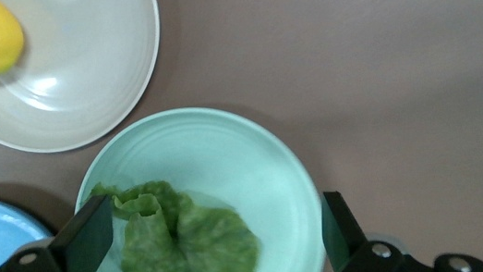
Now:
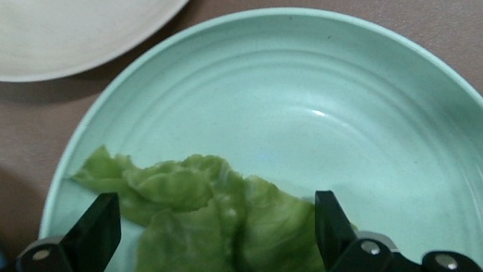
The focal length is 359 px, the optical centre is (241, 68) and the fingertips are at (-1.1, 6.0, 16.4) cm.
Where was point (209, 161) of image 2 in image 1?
[159, 184]
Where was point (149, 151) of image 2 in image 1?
[126, 179]
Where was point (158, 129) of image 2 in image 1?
[129, 167]
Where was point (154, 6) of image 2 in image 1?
[120, 93]
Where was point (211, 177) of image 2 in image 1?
[161, 192]
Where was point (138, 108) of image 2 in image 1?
[117, 159]
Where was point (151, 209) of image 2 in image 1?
[129, 213]
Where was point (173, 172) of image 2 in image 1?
[137, 198]
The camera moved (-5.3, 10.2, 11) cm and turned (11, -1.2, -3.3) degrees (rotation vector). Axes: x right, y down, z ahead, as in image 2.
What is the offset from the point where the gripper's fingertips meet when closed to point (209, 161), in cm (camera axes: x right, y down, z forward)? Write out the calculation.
Same point in image 1: (159, 184)
Lens distortion: small
With the camera's turn undone = (159, 184) rotated by (-11, 1.2, 3.3) degrees = (151, 260)
Shift in y = 260 - 161 = 99 px
Pixels from centre = 260 - 68 = 192 px
Depth = (focal length * move down - pixels from centre * move ahead) / shift = (359 * 10.2 - 192 * 11) / 99 = (3661.8 - 2112) / 99 = 1549.8 / 99 = 15.7 cm
Right of the camera = (x - centre x) * depth / focal length = (209 - 241) * 15.7 / 359 = -1.4 cm
Down from the camera = (y - centre y) * depth / focal length = (161 - 68) * 15.7 / 359 = 4.1 cm
From the fingertips = (right, down, depth) - fingertips = (-1.4, 4.1, 15.7) - (-1.1, 6.0, 16.4) = (-0.3, -1.9, -0.7) cm
Between the fingers? no
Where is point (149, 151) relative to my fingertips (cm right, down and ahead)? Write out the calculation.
Same point in image 1: (126, 179)
Lens distortion: small
With the camera's turn undone = (126, 179) rotated by (-11, 1.2, 3.3) degrees = (117, 252)
Shift in y = 252 - 151 = 101 px
Pixels from centre = 252 - 68 = 184 px
Depth = (focal length * move down - pixels from centre * move ahead) / shift = (359 * 10.2 - 184 * 11) / 101 = (3661.8 - 2024) / 101 = 1637.8 / 101 = 16.2 cm
Right of the camera = (x - centre x) * depth / focal length = (149 - 241) * 16.2 / 359 = -4.2 cm
Down from the camera = (y - centre y) * depth / focal length = (151 - 68) * 16.2 / 359 = 3.7 cm
From the fingertips = (right, down, depth) - fingertips = (-4.2, 3.7, 16.2) - (-1.1, 6.0, 16.4) = (-3.1, -2.3, -0.2) cm
Between the fingers? no
